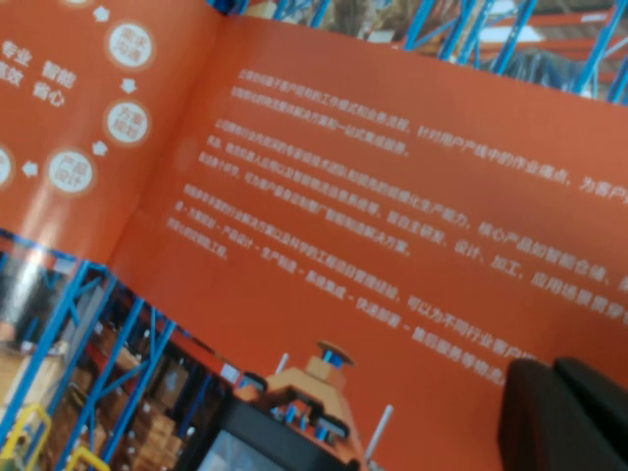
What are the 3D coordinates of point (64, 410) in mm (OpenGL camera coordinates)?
(-78, -51, -189)

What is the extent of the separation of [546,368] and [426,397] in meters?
0.03

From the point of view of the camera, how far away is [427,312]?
13.2cm

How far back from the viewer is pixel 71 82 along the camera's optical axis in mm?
188

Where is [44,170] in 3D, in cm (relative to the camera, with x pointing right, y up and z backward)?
(-8.6, 2.5, -19.2)

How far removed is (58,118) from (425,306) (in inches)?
5.17

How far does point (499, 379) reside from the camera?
0.12 metres

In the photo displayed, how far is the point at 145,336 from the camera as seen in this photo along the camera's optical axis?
6.96 inches

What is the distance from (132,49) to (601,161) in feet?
0.46

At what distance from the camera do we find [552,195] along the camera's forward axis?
12.5cm

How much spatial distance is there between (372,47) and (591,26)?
5.2 cm

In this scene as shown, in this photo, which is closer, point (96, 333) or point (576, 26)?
point (576, 26)

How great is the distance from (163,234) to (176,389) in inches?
1.86

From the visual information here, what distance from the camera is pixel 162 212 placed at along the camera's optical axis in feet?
0.61

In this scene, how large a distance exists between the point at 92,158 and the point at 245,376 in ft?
0.29

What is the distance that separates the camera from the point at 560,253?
0.398 feet

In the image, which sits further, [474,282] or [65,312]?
[65,312]

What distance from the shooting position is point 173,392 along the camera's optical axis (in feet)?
0.54

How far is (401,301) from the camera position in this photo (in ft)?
0.45

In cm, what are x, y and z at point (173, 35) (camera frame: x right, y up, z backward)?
(-4.4, 6.7, -18.8)
